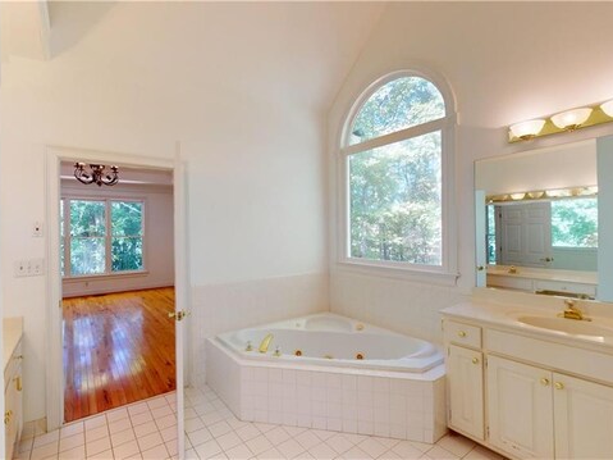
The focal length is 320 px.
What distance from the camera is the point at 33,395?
1.91 metres

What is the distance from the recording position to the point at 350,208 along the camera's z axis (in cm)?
348

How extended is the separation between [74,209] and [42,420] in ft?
15.6

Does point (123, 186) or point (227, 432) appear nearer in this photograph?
point (227, 432)

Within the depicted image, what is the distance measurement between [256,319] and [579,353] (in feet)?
7.32

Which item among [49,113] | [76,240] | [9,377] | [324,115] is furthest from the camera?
[76,240]

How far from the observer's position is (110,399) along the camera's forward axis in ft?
7.78

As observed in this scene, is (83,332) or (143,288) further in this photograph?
(143,288)

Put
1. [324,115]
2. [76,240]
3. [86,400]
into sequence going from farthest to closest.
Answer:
[76,240] → [324,115] → [86,400]

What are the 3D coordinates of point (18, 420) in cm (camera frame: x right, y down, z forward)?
(-173, 115, 168)

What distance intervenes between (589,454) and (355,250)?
2.12m

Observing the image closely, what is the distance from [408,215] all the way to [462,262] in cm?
63

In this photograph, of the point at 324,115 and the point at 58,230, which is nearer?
the point at 58,230

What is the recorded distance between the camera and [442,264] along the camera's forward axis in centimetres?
269

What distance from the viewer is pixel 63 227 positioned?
530cm

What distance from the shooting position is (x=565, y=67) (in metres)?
2.14

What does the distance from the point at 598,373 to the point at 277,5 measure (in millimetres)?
3026

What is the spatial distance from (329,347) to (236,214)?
1511 mm

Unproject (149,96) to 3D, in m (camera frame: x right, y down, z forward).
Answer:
(-1.28, -1.07, 2.40)

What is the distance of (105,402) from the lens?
91.2 inches

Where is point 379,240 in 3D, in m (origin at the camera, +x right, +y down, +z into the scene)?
(0.69, 0.10, 3.21)

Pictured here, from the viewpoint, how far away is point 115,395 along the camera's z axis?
2434 mm

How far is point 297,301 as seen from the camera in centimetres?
332
